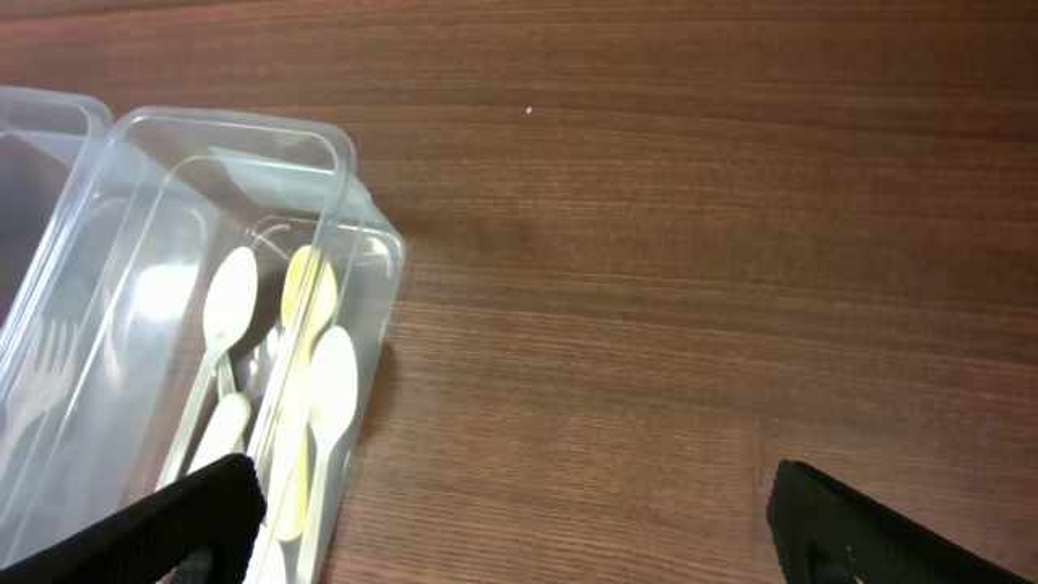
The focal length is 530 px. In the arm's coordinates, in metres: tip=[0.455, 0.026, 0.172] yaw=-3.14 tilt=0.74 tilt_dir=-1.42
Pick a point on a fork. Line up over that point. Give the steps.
Fork: pixel (41, 388)
Where the gripper would land: (563, 462)
Error right in the image ≈ -0.246 m
Error up in the image ≈ 0.031 m
Image right, in the arm's axes = (cos(yaw), sin(yaw)) = (cos(-3.14), sin(-3.14)) = (-1.000, -0.002)
Image up, in the arm's axes = (-sin(yaw), cos(yaw)) = (0.002, -1.000)
Move = error right × image right + error up × image up = -0.246 × (-1.000, -0.002) + 0.031 × (0.002, -1.000) = (0.246, -0.031) m
New position = tip + move = (0.455, 0.026) + (0.246, -0.031) = (0.701, -0.005) m
Distance to move = √(0.246² + (-0.031)²) = 0.248 m
Already lined up (within 0.02 m)? 0.248 ≥ 0.02, so no
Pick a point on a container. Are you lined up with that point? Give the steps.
Container: pixel (211, 184)
Where the gripper would land: (563, 462)
Error right in the image ≈ -0.196 m
Error up in the image ≈ 0.149 m
Image right, in the arm's axes = (cos(yaw), sin(yaw)) = (cos(-3.14), sin(-3.14)) = (-1.000, -0.002)
Image up, in the arm's axes = (-sin(yaw), cos(yaw)) = (0.002, -1.000)
Move = error right × image right + error up × image up = -0.196 × (-1.000, -0.002) + 0.149 × (0.002, -1.000) = (0.196, -0.149) m
New position = tip + move = (0.455, 0.026) + (0.196, -0.149) = (0.651, -0.123) m
Distance to move = √(0.196² + (-0.149)²) = 0.246 m
Lined up (within 0.02 m)? 0.246 ≥ 0.02, so no
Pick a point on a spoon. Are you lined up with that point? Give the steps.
Spoon: pixel (235, 281)
Where the gripper would land: (563, 462)
Error right in the image ≈ -0.187 m
Error up in the image ≈ 0.098 m
Image right, in the arm's axes = (cos(yaw), sin(yaw)) = (cos(-3.14), sin(-3.14)) = (-1.000, -0.002)
Image up, in the arm's axes = (-sin(yaw), cos(yaw)) = (0.002, -1.000)
Move = error right × image right + error up × image up = -0.187 × (-1.000, -0.002) + 0.098 × (0.002, -1.000) = (0.187, -0.098) m
New position = tip + move = (0.455, 0.026) + (0.187, -0.098) = (0.642, -0.072) m
Distance to move = √(0.187² + (-0.098)²) = 0.211 m
Lined up (within 0.02 m)? 0.211 ≥ 0.02, so no
